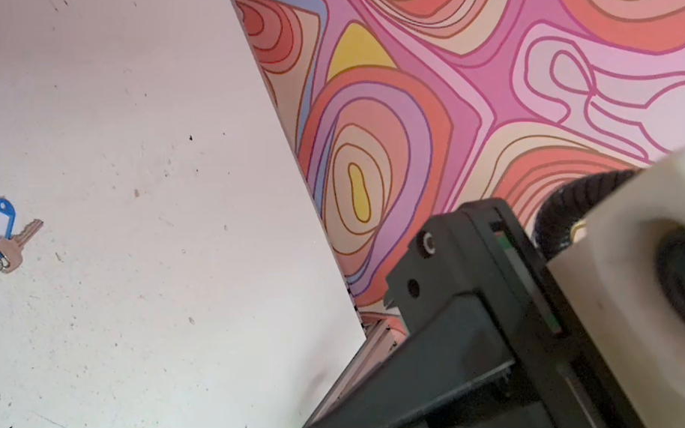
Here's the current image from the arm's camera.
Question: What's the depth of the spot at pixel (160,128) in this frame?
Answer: approximately 55.9 centimeters

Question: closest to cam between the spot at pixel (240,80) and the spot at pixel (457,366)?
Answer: the spot at pixel (457,366)

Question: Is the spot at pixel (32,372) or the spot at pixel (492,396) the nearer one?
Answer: the spot at pixel (492,396)

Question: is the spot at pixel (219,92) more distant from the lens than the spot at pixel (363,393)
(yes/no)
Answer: yes

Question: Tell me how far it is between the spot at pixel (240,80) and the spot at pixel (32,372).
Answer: approximately 46.7 centimeters

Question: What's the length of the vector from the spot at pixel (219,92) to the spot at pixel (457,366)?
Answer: approximately 61.4 centimeters

